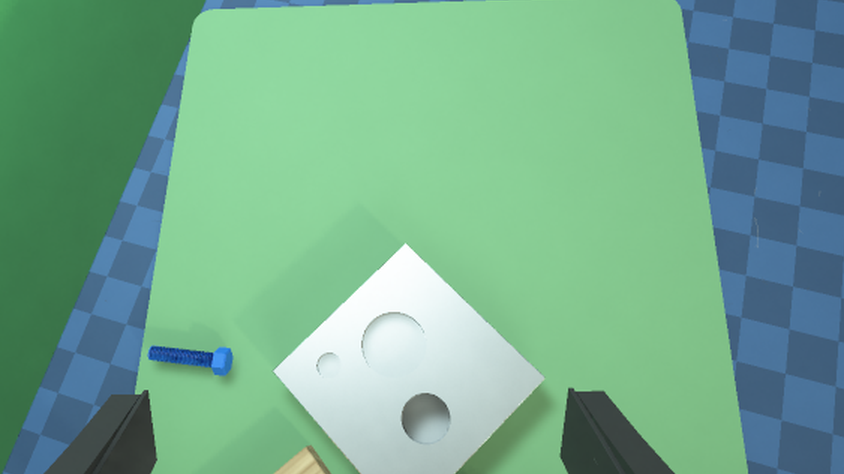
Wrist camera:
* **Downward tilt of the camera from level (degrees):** 73
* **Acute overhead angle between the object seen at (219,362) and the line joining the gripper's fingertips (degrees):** 7
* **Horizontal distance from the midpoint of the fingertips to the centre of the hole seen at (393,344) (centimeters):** 3
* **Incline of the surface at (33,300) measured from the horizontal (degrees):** 90
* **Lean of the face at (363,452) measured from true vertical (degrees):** 90
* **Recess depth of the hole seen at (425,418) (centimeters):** 2
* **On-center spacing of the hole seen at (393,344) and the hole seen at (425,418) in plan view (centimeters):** 4
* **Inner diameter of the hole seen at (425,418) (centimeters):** 2
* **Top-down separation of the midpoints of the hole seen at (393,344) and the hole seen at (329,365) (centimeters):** 3
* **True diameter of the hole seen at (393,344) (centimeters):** 3
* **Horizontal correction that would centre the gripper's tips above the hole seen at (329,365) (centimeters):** 4
